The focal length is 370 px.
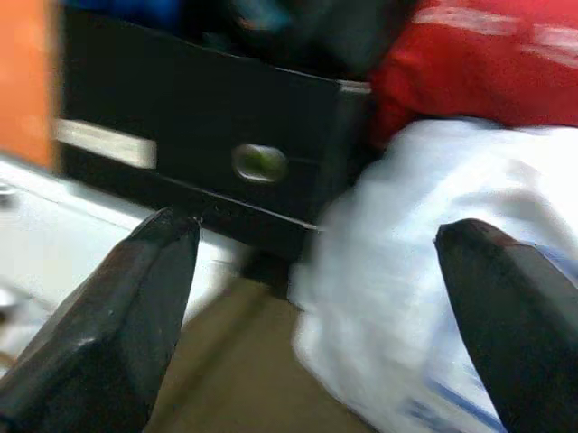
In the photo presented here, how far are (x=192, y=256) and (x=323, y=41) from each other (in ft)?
0.507

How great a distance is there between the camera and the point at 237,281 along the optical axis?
30.8 cm

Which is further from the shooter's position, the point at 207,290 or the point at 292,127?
the point at 207,290

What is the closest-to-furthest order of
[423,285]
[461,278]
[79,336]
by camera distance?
[79,336] < [461,278] < [423,285]

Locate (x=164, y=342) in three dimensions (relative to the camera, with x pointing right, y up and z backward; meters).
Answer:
(-0.025, -0.027, -0.075)

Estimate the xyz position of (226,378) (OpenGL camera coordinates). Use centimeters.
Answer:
(-4.0, -10.5, -23.1)

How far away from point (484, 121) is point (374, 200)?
120 millimetres

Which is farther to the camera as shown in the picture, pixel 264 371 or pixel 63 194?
pixel 63 194

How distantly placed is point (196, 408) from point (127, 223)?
0.160 metres

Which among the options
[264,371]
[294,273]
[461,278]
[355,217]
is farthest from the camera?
[294,273]

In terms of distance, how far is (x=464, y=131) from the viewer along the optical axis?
293 millimetres

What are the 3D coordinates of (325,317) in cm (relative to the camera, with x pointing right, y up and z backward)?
(2.6, -7.6, -26.6)

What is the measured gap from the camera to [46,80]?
10.23 inches

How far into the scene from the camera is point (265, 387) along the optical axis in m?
0.238

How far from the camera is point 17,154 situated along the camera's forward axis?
29.6cm

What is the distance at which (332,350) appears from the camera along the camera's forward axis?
0.821 ft

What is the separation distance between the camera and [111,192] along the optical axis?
0.920 ft

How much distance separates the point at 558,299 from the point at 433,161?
0.214 metres

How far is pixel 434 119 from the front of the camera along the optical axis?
329mm

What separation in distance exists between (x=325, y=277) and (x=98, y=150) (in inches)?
7.64

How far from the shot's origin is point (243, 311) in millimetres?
288

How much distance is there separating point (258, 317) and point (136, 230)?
22.8 cm

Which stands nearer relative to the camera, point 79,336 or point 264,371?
point 79,336
